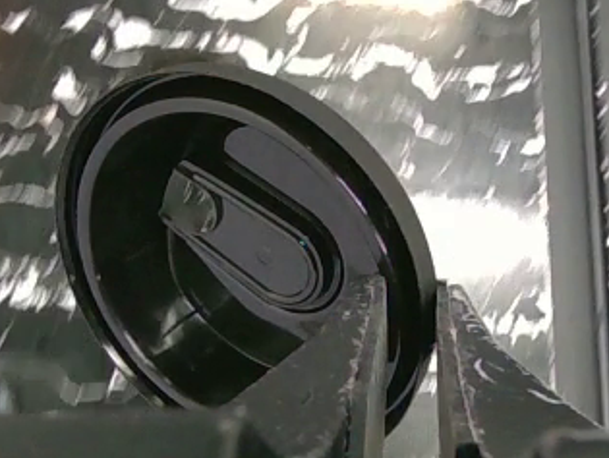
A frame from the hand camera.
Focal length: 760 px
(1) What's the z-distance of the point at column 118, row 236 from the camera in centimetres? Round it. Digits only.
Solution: 18
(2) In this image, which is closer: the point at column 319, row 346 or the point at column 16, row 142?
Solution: point at column 319, row 346
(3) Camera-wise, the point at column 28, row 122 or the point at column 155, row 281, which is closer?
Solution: point at column 155, row 281
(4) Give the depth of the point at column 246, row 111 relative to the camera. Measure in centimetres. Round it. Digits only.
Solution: 14
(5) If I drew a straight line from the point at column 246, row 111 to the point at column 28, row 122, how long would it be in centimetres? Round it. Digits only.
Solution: 34
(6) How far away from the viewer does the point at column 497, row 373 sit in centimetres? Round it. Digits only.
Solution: 9
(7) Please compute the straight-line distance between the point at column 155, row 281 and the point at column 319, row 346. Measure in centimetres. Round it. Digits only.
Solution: 9
